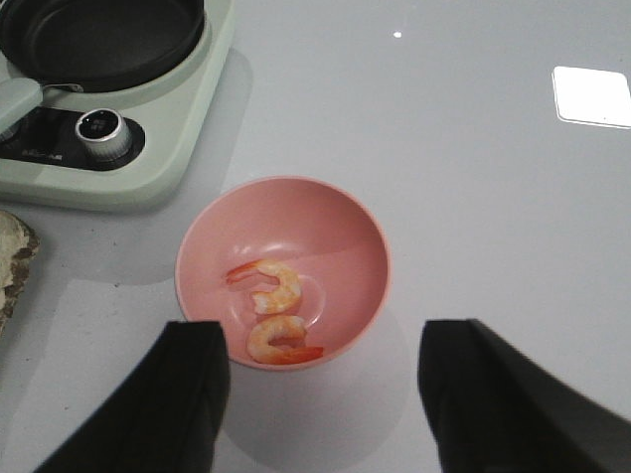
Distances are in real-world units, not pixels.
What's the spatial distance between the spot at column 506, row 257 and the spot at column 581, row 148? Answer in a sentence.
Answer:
It comes to 5.5 inches.
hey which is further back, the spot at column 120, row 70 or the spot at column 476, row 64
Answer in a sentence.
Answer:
The spot at column 476, row 64 sits farther back.
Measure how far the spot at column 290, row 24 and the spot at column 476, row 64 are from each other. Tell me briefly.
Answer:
Estimated: 7.7 inches.
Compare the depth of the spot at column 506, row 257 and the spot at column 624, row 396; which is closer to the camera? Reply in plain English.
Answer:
The spot at column 624, row 396, by the look of it.
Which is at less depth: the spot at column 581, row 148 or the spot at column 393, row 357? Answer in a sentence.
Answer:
I'd say the spot at column 393, row 357.
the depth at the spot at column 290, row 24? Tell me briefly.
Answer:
Around 20.3 inches.
